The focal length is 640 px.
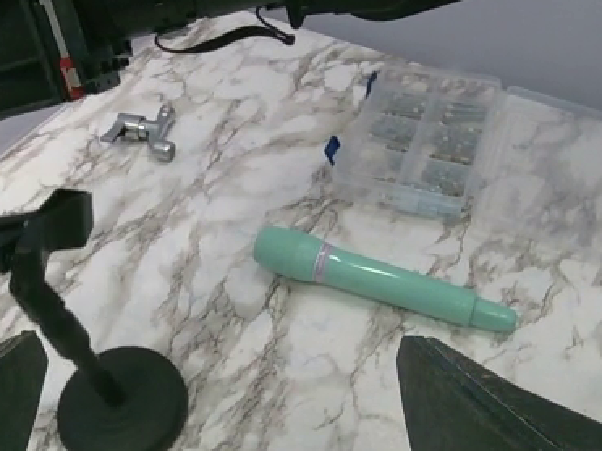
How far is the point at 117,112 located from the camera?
31.13 inches

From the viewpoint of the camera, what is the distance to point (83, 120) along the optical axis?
0.784m

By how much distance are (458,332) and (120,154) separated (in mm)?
429

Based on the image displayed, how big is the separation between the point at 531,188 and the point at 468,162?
6.8 cm

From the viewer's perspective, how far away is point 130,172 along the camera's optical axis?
714 mm

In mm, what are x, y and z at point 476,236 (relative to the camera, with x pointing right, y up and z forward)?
(168, -12, 627)

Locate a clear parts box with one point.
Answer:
[429,146]

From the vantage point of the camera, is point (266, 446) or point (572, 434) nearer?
point (572, 434)

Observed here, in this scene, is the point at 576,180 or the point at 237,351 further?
the point at 576,180

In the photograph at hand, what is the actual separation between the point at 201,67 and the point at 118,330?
1.358 feet

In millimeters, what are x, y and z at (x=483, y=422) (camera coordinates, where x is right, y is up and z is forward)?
(28, -30, 98)

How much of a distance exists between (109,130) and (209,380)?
339 mm

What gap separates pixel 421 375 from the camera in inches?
5.15

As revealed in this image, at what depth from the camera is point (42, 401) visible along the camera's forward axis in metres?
0.521

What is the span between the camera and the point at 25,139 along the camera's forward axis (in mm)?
764

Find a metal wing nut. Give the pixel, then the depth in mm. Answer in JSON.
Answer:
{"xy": [143, 128], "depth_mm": 733}

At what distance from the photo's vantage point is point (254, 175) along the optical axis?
699 millimetres

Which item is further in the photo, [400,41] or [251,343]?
[400,41]

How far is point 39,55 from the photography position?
1.014 ft
